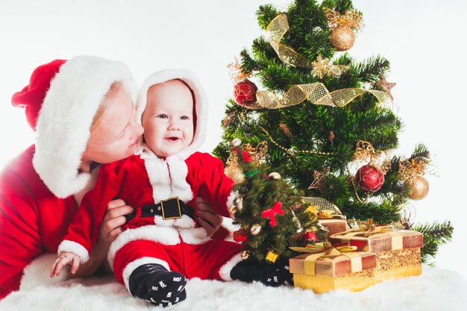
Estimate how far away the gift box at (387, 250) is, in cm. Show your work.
Edges: (331, 239), (422, 235)
Physical size ≈ 22.4 cm
Apparent size = √((422 − 331)² + (239 − 235)²) = 91 px
Focal length ≈ 480 px
Depth = focal length × physical size / apparent size = 480 × 22.4 / 91 = 118.2 cm
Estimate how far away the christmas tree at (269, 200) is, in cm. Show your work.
Edges: (232, 142), (325, 241)
Physical size ≈ 32.5 cm
Apparent size = √((325 − 232)² + (241 − 142)²) = 136 px
Depth = focal length × physical size / apparent size = 480 × 32.5 / 136 = 114.7 cm
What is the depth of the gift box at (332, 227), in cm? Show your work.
Edges: (318, 220), (349, 229)
Physical size ≈ 8.7 cm
Apparent size = √((349 − 318)² + (229 − 220)²) = 32 px
Depth = focal length × physical size / apparent size = 480 × 8.7 / 32 = 130.5 cm
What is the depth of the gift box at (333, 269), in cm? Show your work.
Edges: (291, 273), (376, 268)
Physical size ≈ 18.6 cm
Apparent size = √((376 − 291)² + (273 − 268)²) = 85 px
Depth = focal length × physical size / apparent size = 480 × 18.6 / 85 = 105.0 cm
